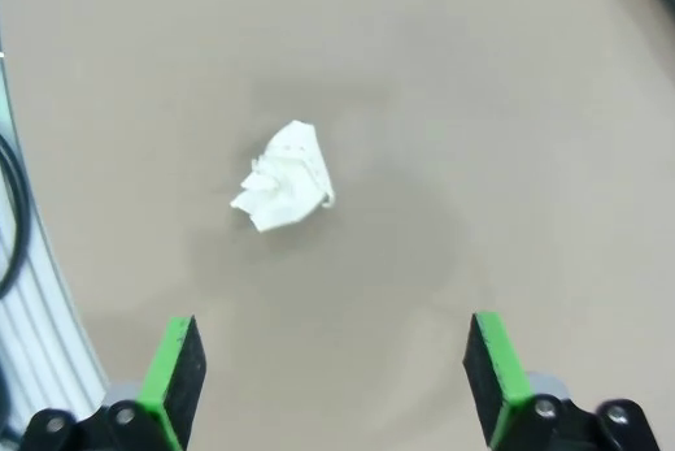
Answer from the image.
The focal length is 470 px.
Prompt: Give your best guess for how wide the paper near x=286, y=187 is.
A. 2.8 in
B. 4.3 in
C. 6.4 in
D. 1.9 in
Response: D.

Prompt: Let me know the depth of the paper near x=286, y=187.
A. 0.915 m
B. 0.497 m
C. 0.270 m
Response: C.

